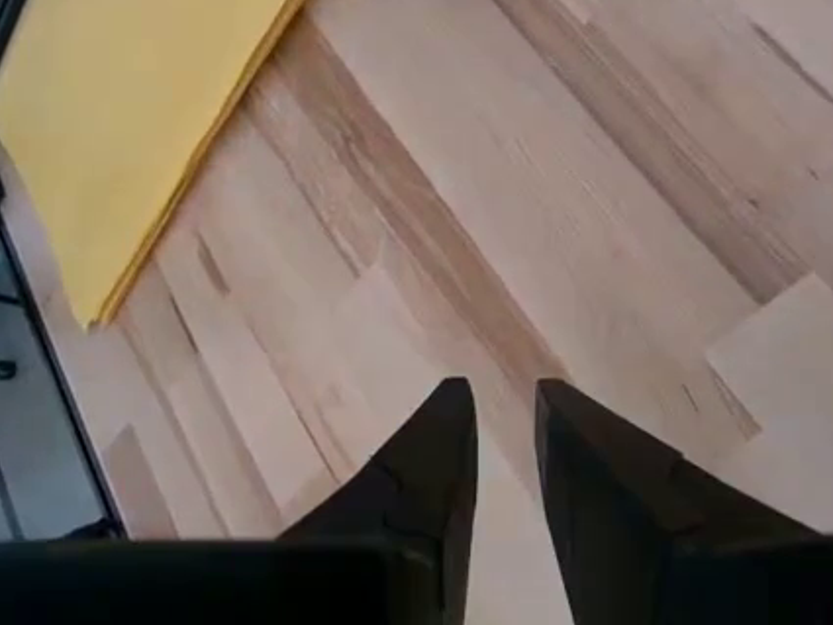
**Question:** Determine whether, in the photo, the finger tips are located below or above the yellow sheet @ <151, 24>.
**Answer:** below

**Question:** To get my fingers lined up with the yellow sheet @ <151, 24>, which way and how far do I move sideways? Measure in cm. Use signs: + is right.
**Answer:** -19.3

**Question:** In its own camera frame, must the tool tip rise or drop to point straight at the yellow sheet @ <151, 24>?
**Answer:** up

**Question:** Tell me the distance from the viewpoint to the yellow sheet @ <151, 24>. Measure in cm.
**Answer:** 37.6

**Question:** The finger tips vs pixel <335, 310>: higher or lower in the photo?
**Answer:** lower

